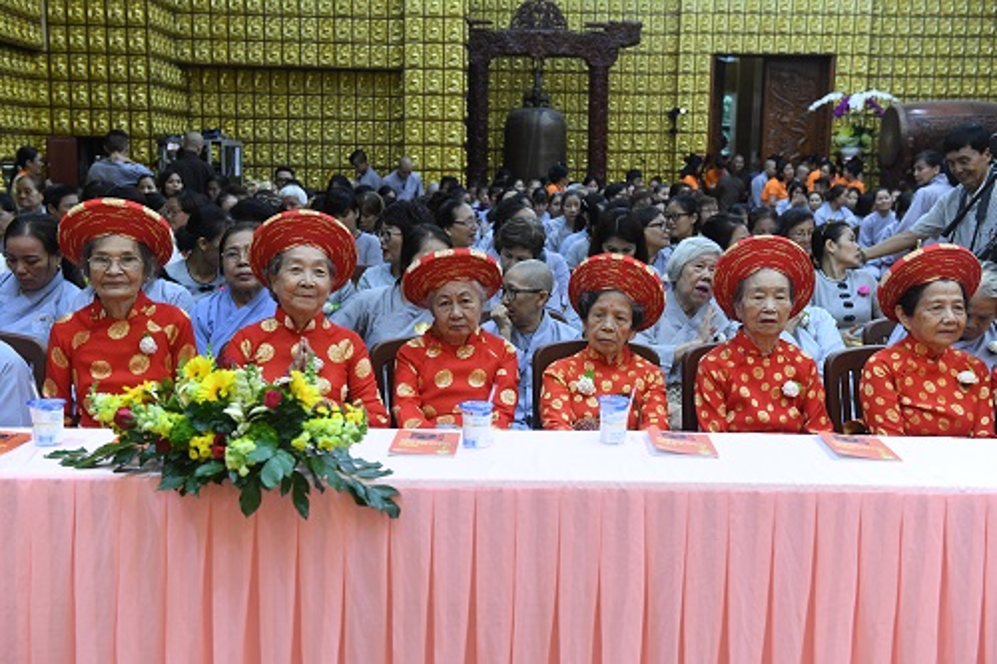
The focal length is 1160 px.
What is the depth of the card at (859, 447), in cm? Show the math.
Endpoints: (818, 434), (900, 460)
Physical span ≈ 22.4 cm
Span in pixels = √((900 − 818)² + (460 − 434)²) = 86 px
Depth = focal length × physical span / span in pixels = 1160 × 22.4 / 86 = 302.1 cm
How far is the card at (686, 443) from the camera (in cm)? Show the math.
Endpoints: (649, 440), (714, 446)
Physical span ≈ 17.2 cm
Span in pixels = √((714 − 649)² + (446 − 440)²) = 65 px
Depth = focal length × physical span / span in pixels = 1160 × 17.2 / 65 = 307.0 cm
